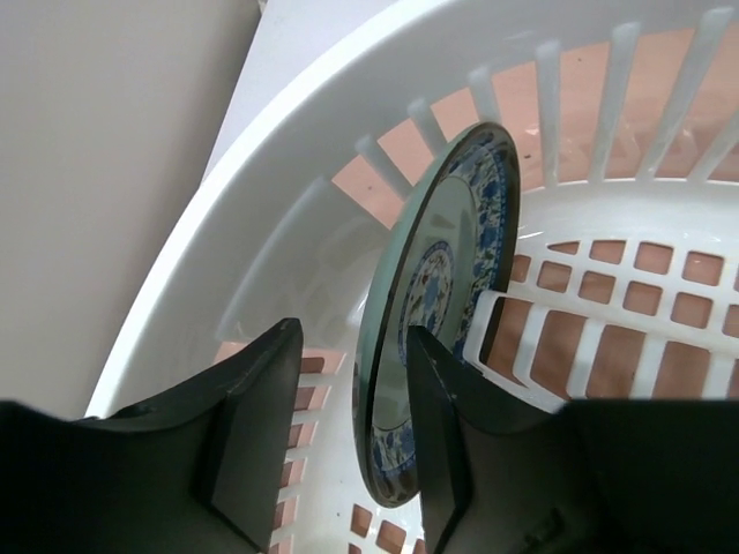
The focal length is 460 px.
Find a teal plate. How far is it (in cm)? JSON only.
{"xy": [447, 253], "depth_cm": 18.1}
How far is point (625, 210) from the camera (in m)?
0.232
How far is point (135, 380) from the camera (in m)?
0.147
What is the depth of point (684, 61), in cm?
14.0
